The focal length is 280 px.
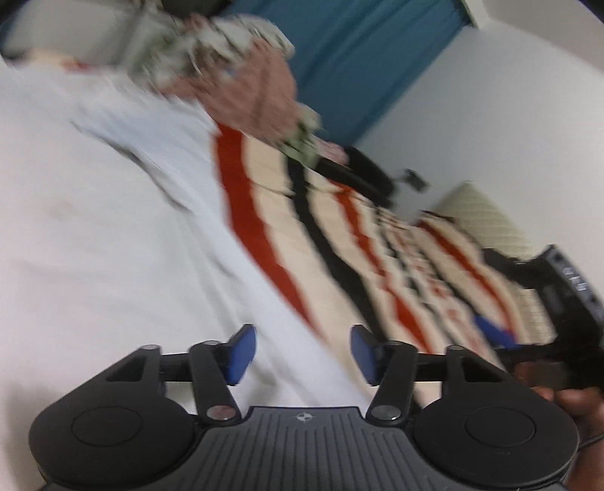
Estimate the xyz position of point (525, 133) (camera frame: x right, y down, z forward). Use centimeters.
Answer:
(134.8, -80.4, 117.2)

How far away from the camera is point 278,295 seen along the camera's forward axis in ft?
1.079

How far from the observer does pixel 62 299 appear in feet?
0.462

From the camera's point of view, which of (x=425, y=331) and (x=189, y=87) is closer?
(x=425, y=331)

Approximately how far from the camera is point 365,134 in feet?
6.824

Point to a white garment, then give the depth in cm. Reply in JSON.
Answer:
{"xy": [125, 226], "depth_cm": 22.5}

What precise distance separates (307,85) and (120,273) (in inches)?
73.97

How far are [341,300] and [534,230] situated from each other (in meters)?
1.435

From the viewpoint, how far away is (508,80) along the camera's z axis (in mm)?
1210

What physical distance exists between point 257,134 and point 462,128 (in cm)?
133.2

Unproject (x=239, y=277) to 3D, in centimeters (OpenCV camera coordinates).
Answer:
(-6.9, 1.3, 29.8)

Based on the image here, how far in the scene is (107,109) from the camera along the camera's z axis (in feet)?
1.107

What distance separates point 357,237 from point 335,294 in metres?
0.322

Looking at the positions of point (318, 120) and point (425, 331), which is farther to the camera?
point (318, 120)

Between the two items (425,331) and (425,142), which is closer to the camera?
(425,331)

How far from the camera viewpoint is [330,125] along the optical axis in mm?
1935

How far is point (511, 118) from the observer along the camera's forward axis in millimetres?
1234

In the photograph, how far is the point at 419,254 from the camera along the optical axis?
112.5 centimetres
